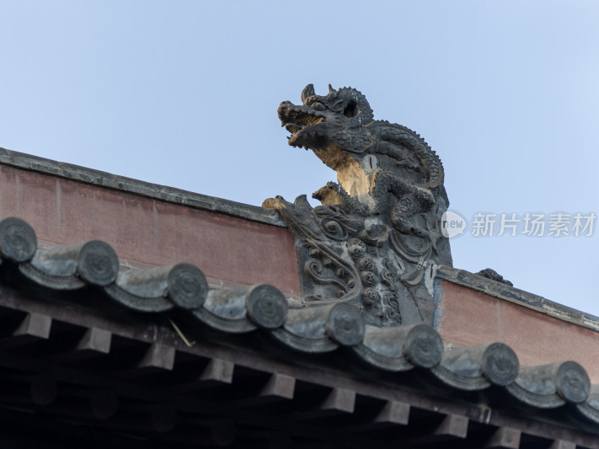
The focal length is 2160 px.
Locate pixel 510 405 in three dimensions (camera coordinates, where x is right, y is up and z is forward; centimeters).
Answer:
(111, -95, 1139)

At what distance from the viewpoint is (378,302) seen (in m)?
14.1

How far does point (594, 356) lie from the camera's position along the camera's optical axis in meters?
16.0

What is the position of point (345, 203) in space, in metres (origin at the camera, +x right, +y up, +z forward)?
(0.31, 0.14, 14.54)

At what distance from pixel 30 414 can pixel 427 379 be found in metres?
2.06

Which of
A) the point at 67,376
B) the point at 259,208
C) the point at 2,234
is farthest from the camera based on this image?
the point at 259,208

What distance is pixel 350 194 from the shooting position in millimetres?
15002

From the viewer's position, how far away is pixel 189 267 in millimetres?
9474

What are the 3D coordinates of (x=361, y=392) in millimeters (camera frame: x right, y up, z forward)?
(306, -824, 10631)

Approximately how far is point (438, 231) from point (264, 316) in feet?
18.6

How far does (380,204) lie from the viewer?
1467cm

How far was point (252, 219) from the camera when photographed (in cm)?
1379

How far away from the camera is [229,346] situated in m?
10.0

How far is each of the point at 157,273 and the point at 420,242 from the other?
5720 mm

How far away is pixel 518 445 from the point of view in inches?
458

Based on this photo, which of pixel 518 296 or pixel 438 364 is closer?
pixel 438 364

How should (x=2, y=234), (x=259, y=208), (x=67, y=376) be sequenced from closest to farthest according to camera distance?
(x=2, y=234), (x=67, y=376), (x=259, y=208)

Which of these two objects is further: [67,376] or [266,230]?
[266,230]

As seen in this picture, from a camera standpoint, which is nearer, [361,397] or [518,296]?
[361,397]

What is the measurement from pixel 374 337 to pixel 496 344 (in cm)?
71

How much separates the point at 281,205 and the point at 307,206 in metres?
0.27

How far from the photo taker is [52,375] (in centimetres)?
1023

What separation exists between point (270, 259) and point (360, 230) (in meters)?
0.89
